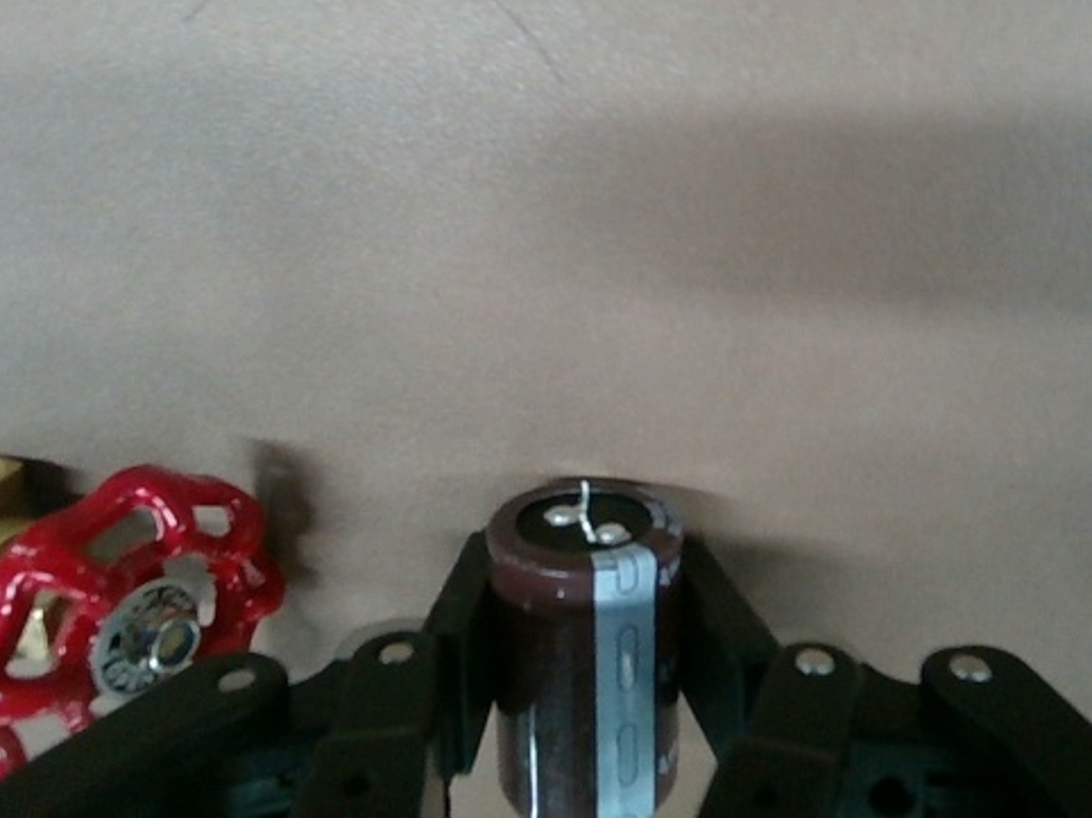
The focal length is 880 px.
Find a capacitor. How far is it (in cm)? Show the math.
Location: (587, 640)
Opposite edges: (497, 648), (676, 648)
Size in the image = 676 − 497 = 179 px
Physical size ≈ 2.8 cm
Distance = focal length × physical size / size in the image = 880 × 2.8 / 179 = 13.8 cm
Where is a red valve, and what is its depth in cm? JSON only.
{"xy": [112, 606], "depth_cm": 12.6}
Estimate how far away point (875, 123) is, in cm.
13.5
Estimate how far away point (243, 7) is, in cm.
14.6
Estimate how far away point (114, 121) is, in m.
0.153
